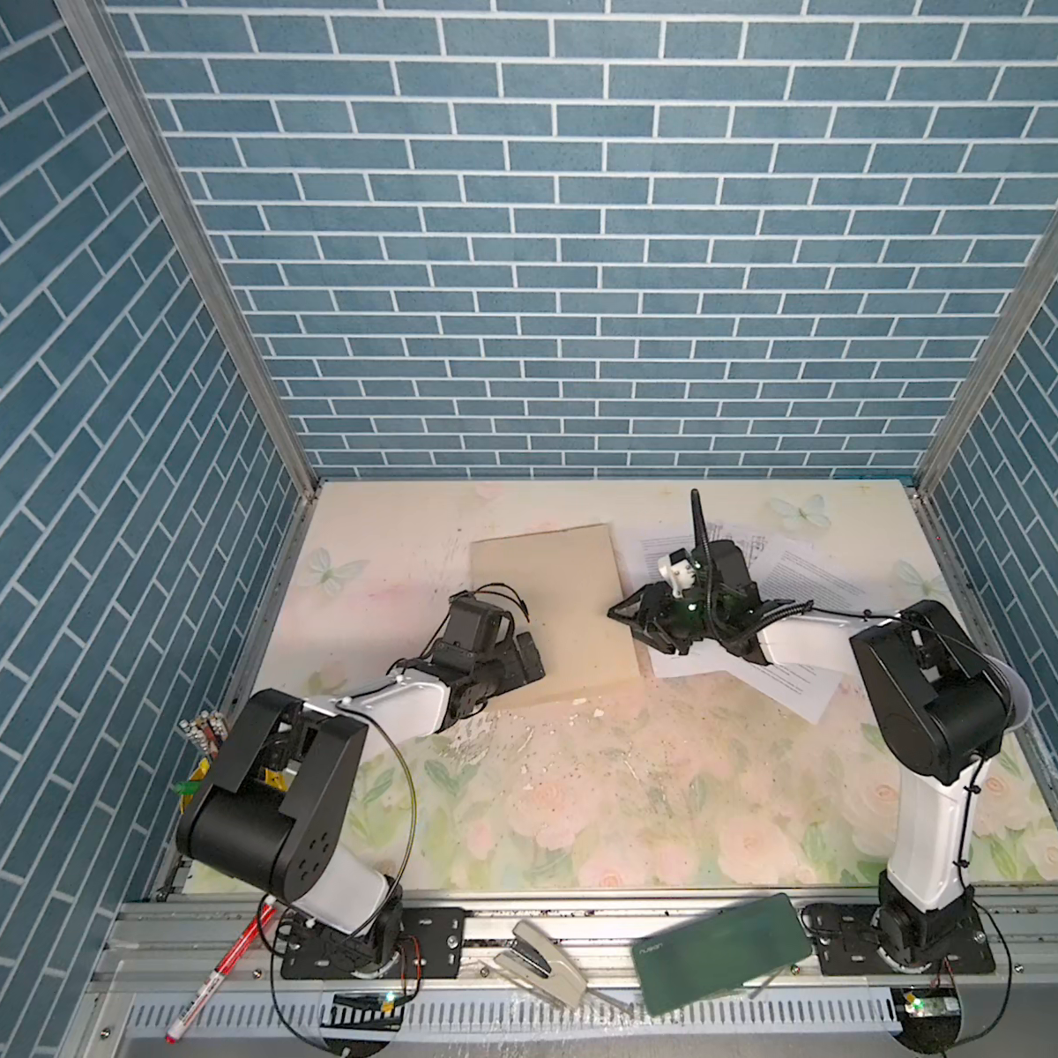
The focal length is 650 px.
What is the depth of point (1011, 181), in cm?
86.6
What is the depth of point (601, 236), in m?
0.92
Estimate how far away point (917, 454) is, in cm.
125.0
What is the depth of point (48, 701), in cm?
67.2
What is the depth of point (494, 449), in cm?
123.6
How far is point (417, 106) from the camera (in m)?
0.79
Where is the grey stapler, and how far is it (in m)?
(533, 957), 0.724 m
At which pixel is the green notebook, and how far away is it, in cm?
(697, 959), 73.8 cm
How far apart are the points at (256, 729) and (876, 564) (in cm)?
98.0
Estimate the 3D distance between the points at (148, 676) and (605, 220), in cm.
85.2
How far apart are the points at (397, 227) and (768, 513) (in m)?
0.78
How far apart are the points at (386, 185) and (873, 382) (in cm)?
82.2
